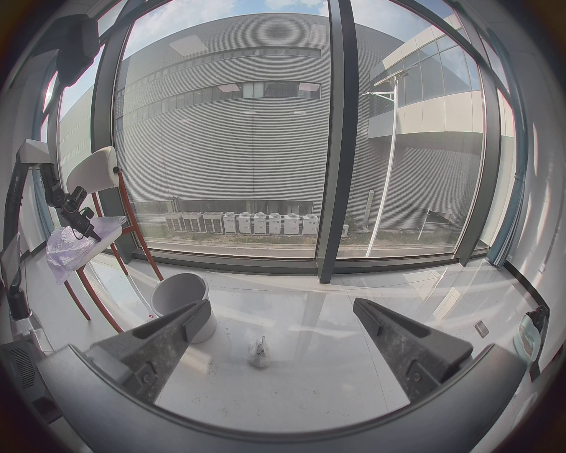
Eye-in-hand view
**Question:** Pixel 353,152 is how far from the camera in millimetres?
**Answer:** About 548 mm.

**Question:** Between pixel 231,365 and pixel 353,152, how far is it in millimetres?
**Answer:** About 947 mm.

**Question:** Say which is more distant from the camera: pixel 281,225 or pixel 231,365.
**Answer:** Pixel 281,225.

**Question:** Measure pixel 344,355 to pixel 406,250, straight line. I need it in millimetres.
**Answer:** About 916 mm.

